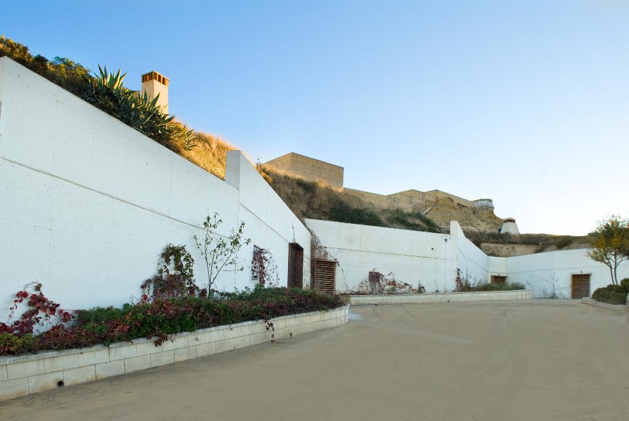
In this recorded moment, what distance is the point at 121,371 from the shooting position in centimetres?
584

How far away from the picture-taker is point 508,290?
24.0 m

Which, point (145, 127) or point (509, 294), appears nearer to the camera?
point (145, 127)

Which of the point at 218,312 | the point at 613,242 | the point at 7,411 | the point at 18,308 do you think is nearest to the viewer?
the point at 7,411

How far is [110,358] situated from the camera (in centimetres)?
574

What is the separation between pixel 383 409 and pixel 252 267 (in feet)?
22.6

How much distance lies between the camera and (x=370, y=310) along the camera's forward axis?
52.0ft

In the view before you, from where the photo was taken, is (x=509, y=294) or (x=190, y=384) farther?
(x=509, y=294)

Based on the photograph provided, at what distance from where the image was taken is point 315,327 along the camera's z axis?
10414mm

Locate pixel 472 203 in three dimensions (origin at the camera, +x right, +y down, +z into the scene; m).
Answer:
(16.48, -0.77, 50.81)

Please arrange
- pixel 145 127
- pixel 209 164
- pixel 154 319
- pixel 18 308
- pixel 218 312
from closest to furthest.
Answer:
1. pixel 18 308
2. pixel 154 319
3. pixel 218 312
4. pixel 145 127
5. pixel 209 164

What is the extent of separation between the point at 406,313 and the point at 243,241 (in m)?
6.36

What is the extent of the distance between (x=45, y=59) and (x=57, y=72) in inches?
21.6

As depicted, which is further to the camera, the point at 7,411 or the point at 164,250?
the point at 164,250

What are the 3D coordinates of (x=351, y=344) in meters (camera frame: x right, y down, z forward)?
(0.66, 2.42, 8.83)

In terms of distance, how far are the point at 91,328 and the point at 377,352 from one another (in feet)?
14.5

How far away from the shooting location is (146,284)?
7.49 m

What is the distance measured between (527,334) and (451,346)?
2.72m

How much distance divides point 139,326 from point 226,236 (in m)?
3.96

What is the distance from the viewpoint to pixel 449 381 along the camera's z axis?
6051mm

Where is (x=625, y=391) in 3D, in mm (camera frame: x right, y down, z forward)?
(3591, 2084, 5629)

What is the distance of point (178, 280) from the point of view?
817cm

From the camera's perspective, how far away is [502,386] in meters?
5.81
